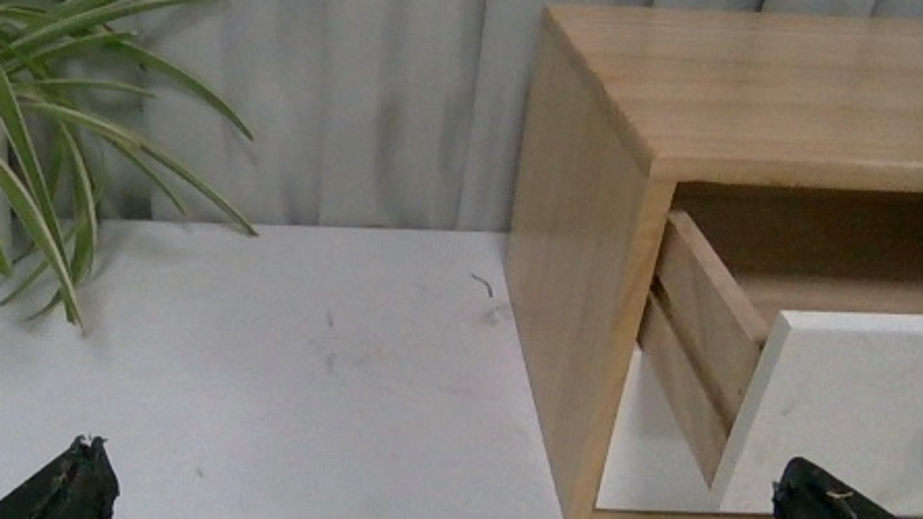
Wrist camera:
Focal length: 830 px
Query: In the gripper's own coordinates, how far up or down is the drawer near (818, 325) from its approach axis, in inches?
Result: down: 2.4 in
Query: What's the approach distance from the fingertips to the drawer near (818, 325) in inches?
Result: 4.7 in
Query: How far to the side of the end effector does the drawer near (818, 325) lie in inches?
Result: right: 4.9 in
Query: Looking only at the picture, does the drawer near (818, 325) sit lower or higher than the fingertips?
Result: higher
